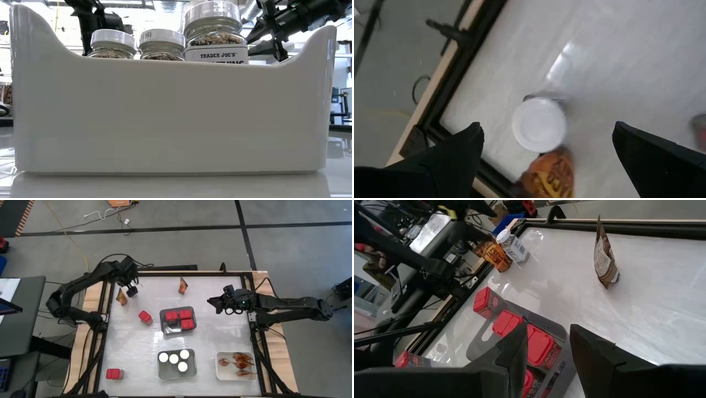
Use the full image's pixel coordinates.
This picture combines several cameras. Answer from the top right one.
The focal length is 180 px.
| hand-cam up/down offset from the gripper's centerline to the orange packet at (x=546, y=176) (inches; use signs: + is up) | -3.0 |
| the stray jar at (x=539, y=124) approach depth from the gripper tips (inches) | 1.4 |
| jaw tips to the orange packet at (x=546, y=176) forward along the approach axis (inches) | 1.8 |
